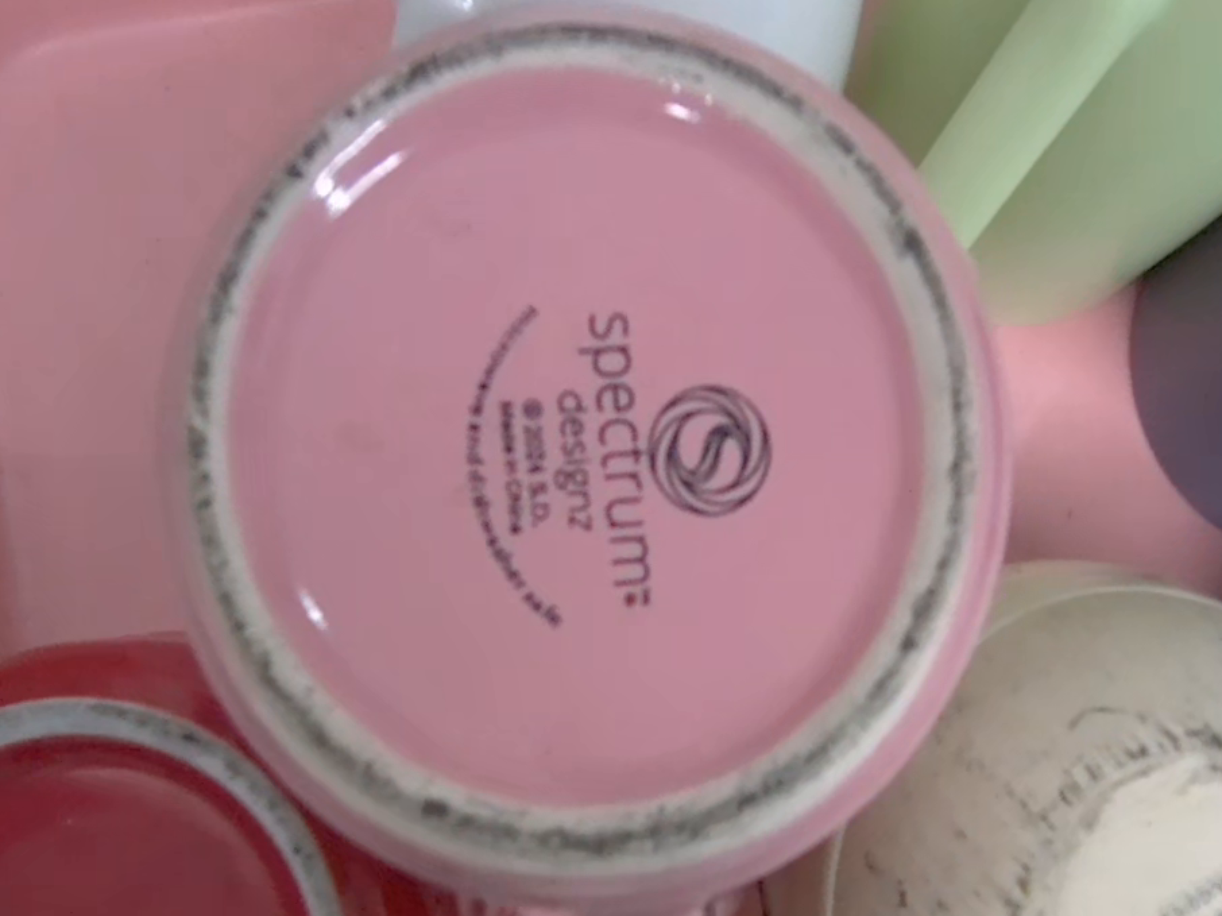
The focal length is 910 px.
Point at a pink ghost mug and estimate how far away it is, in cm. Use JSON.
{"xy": [587, 466], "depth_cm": 8.9}
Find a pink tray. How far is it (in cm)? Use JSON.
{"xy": [109, 95], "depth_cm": 20.2}
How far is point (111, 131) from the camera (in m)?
0.201
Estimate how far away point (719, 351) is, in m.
0.090
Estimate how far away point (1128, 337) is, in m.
0.211
